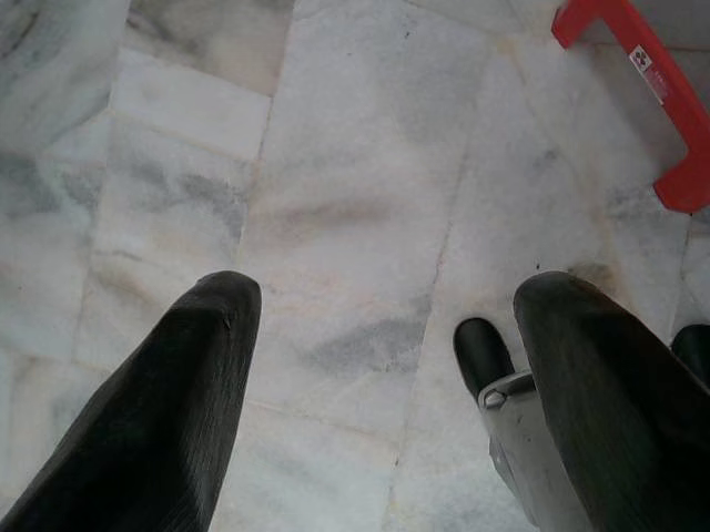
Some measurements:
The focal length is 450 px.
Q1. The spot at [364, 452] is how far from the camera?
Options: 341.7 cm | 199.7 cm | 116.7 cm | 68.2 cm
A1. 68.2 cm

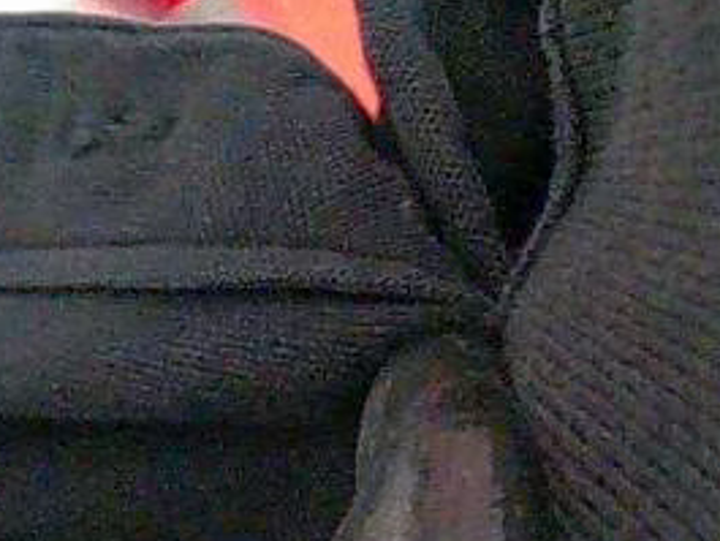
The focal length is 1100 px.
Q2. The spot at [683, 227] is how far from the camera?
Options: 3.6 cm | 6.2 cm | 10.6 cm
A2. 6.2 cm

